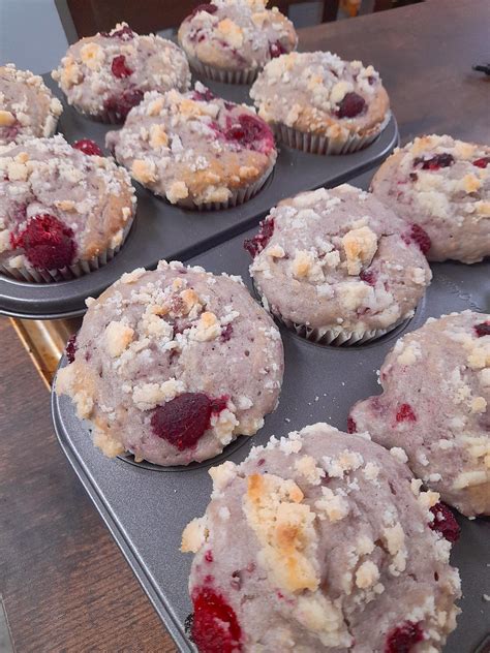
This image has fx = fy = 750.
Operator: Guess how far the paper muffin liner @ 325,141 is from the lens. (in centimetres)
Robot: 39.5cm.
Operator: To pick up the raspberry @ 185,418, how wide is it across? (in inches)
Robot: 0.7in.
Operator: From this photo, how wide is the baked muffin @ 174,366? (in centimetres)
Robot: 7.6cm.
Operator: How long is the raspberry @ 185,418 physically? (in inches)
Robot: 1.2in.
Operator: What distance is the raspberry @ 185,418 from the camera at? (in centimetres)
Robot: 28.6cm.
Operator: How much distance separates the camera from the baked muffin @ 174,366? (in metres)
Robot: 0.296m.
